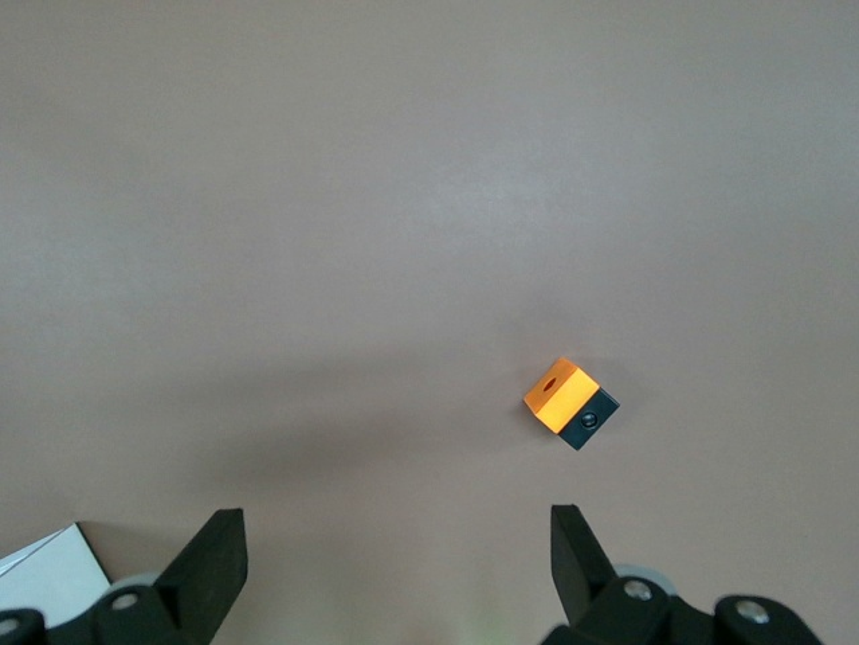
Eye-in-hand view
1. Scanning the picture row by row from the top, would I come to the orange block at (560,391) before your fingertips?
Yes.
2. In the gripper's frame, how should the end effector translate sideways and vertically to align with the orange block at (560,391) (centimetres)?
It's 15.5 cm right and 6.1 cm down in the gripper's frame.
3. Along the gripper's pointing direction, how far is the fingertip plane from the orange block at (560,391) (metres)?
Something like 0.401 m.
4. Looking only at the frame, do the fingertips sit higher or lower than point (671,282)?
In the frame, the fingertips appear lower than point (671,282).
